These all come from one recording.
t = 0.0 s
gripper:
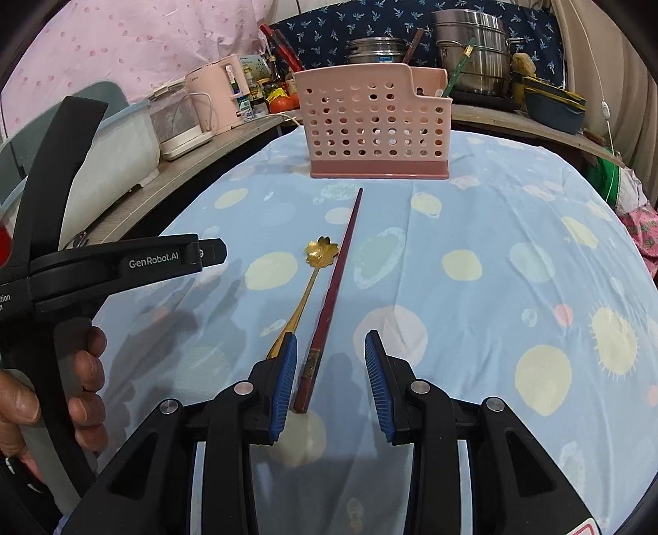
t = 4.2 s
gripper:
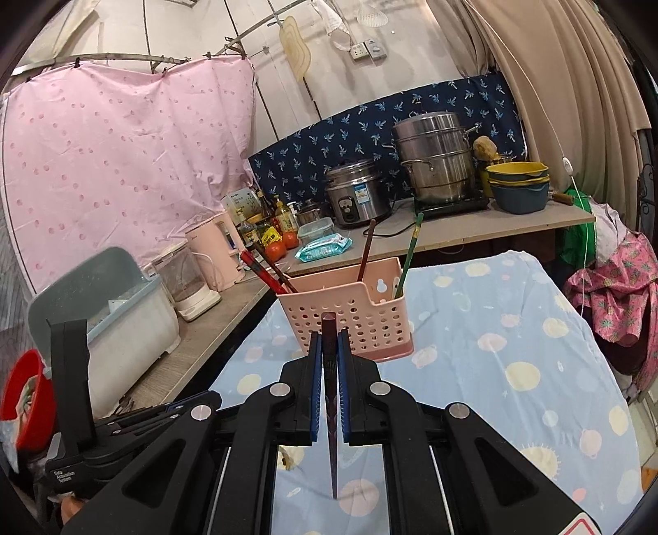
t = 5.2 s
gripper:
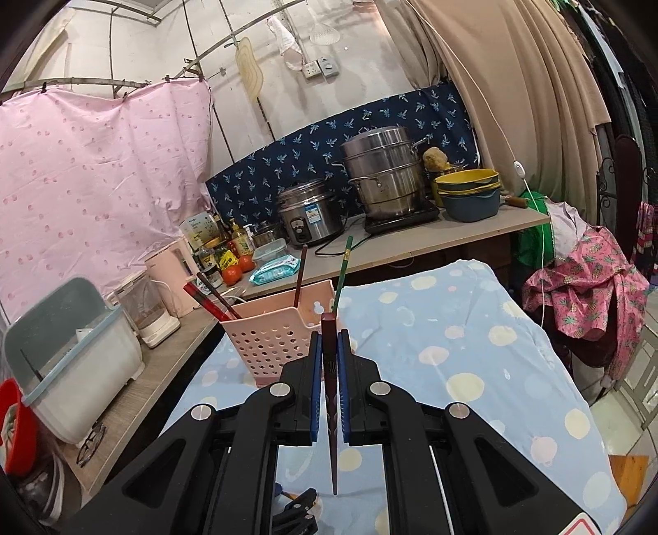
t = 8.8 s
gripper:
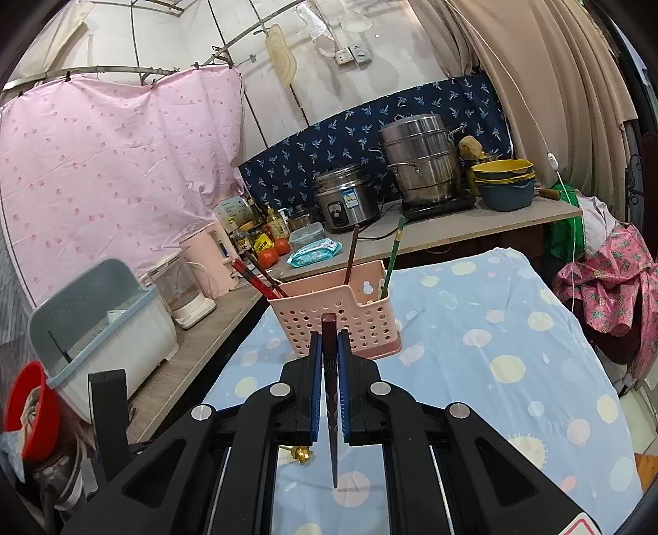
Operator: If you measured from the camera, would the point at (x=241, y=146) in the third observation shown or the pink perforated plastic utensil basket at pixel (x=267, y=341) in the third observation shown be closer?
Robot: pink perforated plastic utensil basket at pixel (x=267, y=341) in the third observation shown
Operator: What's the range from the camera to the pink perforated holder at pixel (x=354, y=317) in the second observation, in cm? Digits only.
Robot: 37
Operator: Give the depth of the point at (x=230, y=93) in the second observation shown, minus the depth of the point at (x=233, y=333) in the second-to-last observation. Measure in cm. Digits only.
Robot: 67
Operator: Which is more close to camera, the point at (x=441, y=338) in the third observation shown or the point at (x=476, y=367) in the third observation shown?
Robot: point at (x=476, y=367) in the third observation shown
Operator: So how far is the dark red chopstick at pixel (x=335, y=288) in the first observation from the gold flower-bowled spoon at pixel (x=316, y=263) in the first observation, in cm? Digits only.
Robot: 3
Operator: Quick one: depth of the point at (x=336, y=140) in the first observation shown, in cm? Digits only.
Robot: 28
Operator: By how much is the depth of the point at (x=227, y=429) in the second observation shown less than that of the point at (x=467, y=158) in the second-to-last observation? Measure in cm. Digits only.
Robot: 87
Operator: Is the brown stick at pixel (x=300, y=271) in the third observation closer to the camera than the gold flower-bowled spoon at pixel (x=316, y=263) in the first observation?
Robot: no
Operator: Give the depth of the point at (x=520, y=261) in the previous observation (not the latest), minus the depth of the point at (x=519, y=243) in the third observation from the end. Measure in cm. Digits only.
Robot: 13
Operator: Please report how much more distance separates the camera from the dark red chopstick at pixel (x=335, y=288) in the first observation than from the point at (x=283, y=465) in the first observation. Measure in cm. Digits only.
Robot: 8
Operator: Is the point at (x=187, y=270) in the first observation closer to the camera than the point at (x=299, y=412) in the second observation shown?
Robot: no
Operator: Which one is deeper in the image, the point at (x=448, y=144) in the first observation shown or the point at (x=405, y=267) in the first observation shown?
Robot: point at (x=448, y=144) in the first observation shown
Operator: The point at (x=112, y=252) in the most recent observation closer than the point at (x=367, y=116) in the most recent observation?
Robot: yes
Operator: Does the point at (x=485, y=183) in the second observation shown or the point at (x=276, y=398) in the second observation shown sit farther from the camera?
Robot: point at (x=485, y=183) in the second observation shown
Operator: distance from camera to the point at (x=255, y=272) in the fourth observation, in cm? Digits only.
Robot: 107
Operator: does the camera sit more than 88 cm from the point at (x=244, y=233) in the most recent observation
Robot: yes
